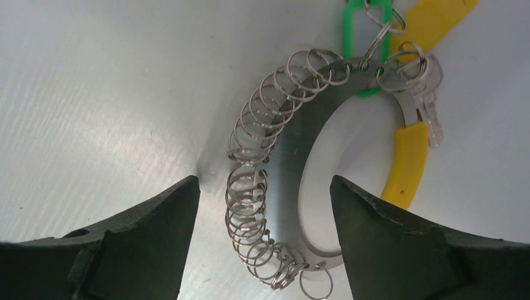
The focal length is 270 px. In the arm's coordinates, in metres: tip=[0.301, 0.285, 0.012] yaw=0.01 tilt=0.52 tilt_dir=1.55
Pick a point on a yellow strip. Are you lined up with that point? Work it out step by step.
Yellow strip: pixel (411, 146)
Going straight down, the gripper lands at: (263, 178)
Offset right in the image ≈ 0.079 m
Offset up in the image ≈ 0.019 m
Image right, in the arm's axes = (cos(yaw), sin(yaw)) = (cos(0.01), sin(0.01)) = (1.000, 0.010)
Image up, in the arm's axes = (-sin(yaw), cos(yaw)) = (-0.010, 1.000)
Move = offset right · image right + offset up · image up = 0.079 · (1.000, 0.010) + 0.019 · (-0.010, 1.000) = (0.079, 0.020) m
Target = tip + move = (0.301, 0.285) + (0.079, 0.020) = (0.380, 0.305) m
Distance to move = √(0.079² + 0.020²) = 0.081 m
Lined up (within 0.02 m)? 0.081 ≥ 0.02, so no
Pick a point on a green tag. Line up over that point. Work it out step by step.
Green tag: pixel (354, 32)
Going straight down, the gripper lands at: (263, 178)
Offset right in the image ≈ 0.042 m
Offset up in the image ≈ 0.076 m
Image right, in the arm's axes = (cos(yaw), sin(yaw)) = (cos(0.01), sin(0.01)) = (1.000, 0.010)
Image up, in the arm's axes = (-sin(yaw), cos(yaw)) = (-0.010, 1.000)
Move = offset right · image right + offset up · image up = 0.042 · (1.000, 0.010) + 0.076 · (-0.010, 1.000) = (0.041, 0.076) m
Target = tip + move = (0.301, 0.285) + (0.041, 0.076) = (0.342, 0.361) m
Distance to move = √(0.041² + 0.076²) = 0.086 m
Lined up before the move (within 0.02 m)? 0.086 ≥ 0.02, so no
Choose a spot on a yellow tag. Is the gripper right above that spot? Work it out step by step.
Yellow tag: pixel (433, 17)
Going straight down, the gripper lands at: (263, 178)
Offset right in the image ≈ 0.079 m
Offset up in the image ≈ 0.083 m
Image right, in the arm's axes = (cos(yaw), sin(yaw)) = (cos(0.01), sin(0.01)) = (1.000, 0.010)
Image up, in the arm's axes = (-sin(yaw), cos(yaw)) = (-0.010, 1.000)
Move = offset right · image right + offset up · image up = 0.079 · (1.000, 0.010) + 0.083 · (-0.010, 1.000) = (0.078, 0.084) m
Target = tip + move = (0.301, 0.285) + (0.078, 0.084) = (0.379, 0.369) m
Distance to move = √(0.078² + 0.084²) = 0.115 m
Lined up (within 0.02 m)? 0.115 ≥ 0.02, so no
